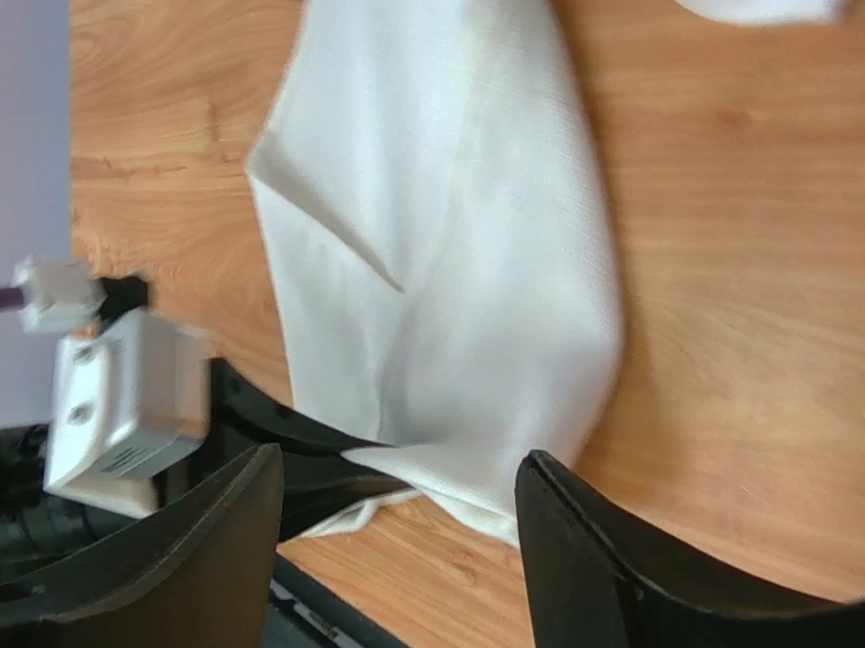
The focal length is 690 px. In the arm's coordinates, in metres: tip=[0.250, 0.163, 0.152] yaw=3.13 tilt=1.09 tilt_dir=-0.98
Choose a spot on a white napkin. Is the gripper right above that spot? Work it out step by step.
White napkin: pixel (422, 169)
Where the gripper would land: (694, 413)
Error right in the image ≈ -0.134 m
Error up in the image ≈ 0.110 m
Image right, in the arm's axes = (cos(yaw), sin(yaw)) = (cos(3.13), sin(3.13)) = (-1.000, 0.012)
Image up, in the arm's axes = (-sin(yaw), cos(yaw)) = (-0.012, -1.000)
Move = error right × image right + error up × image up = -0.134 × (-1.000, 0.012) + 0.110 × (-0.012, -1.000) = (0.133, -0.112) m
Goal = tip + move = (0.250, 0.163) + (0.133, -0.112) = (0.383, 0.051) m
Distance to move = √(0.133² + (-0.112)²) = 0.174 m
Lined up (within 0.02 m)? 0.174 ≥ 0.02, so no
